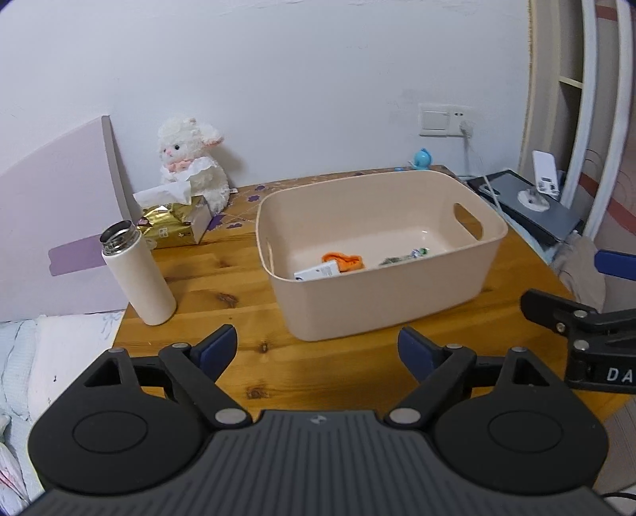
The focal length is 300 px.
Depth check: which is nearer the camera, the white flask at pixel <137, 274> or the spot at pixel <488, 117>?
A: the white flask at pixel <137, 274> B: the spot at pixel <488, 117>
A
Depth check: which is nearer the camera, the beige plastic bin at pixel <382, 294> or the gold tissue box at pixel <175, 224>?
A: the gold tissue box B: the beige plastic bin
B
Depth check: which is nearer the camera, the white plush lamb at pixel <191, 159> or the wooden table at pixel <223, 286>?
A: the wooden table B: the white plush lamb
A
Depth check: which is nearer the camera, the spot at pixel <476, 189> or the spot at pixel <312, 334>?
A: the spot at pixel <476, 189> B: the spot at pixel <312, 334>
B
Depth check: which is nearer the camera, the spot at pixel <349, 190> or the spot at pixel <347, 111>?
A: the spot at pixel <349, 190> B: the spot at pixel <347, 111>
A
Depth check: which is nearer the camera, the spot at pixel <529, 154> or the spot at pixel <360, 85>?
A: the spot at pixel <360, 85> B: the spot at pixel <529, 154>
A
